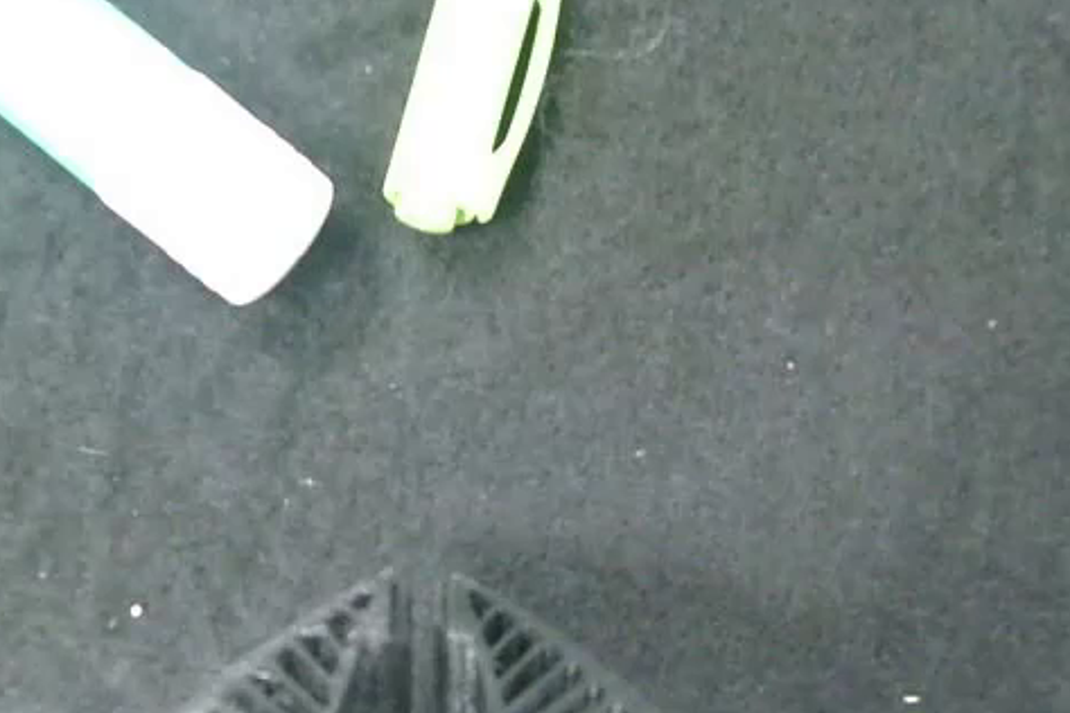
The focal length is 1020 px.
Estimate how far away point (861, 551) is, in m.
0.15
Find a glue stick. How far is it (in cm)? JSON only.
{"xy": [64, 109], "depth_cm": 13.6}
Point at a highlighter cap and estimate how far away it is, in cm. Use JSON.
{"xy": [475, 86], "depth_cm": 14.2}
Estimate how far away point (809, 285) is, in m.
0.15
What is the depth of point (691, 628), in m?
0.15
